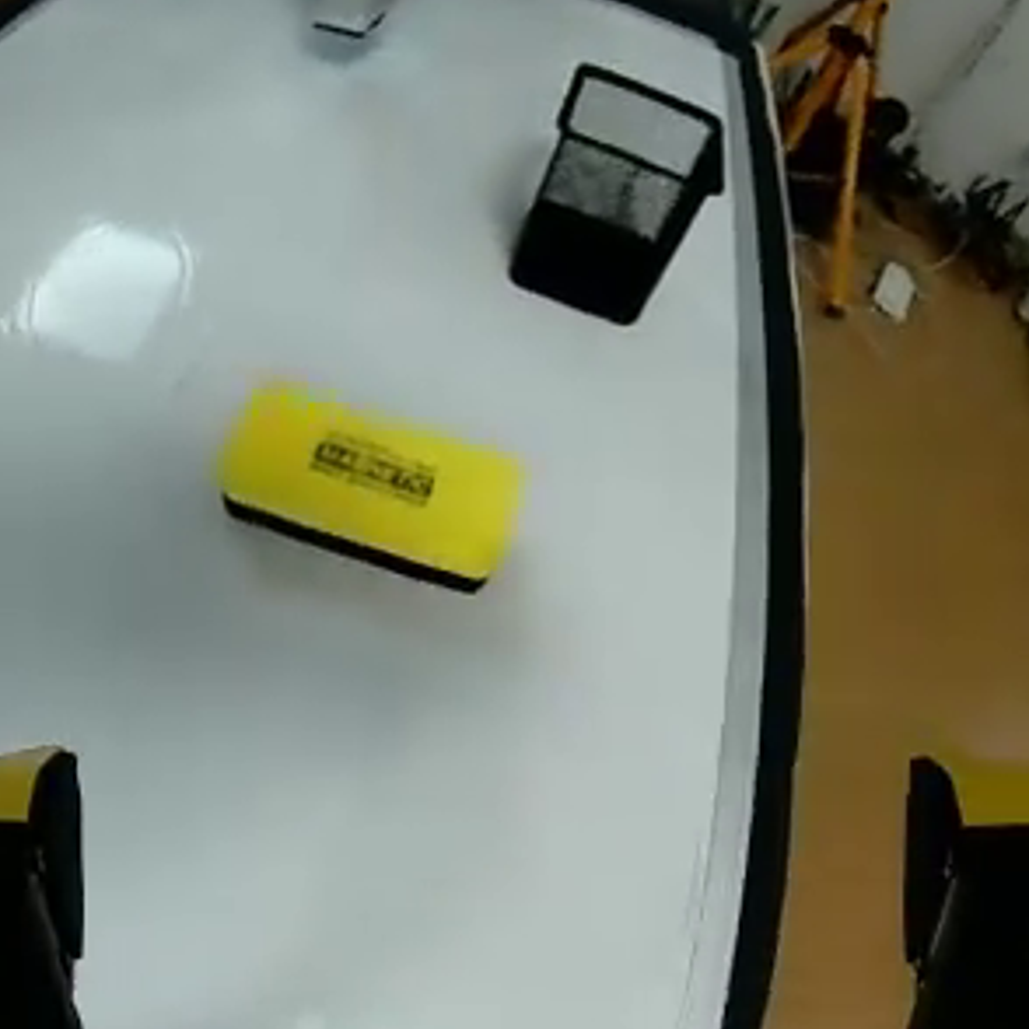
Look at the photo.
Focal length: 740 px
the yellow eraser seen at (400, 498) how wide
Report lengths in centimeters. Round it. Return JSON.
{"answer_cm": 5}
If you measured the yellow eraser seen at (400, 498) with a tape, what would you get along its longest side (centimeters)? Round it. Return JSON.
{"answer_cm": 11}
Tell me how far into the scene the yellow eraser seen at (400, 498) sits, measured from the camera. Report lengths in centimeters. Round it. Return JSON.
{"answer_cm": 27}
